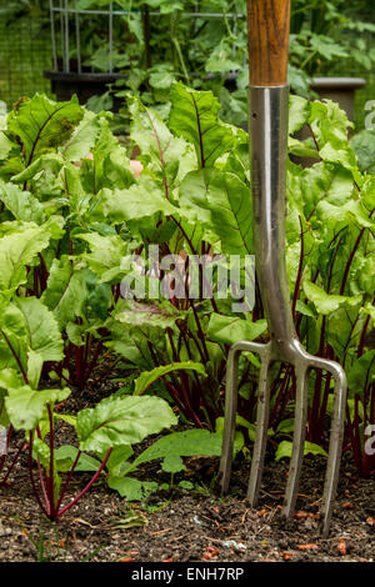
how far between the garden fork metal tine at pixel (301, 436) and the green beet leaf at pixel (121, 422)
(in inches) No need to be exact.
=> 8 inches.
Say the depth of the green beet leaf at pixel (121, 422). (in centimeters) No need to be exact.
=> 129 centimeters.
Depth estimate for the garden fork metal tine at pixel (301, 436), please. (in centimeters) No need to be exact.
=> 133 centimeters.
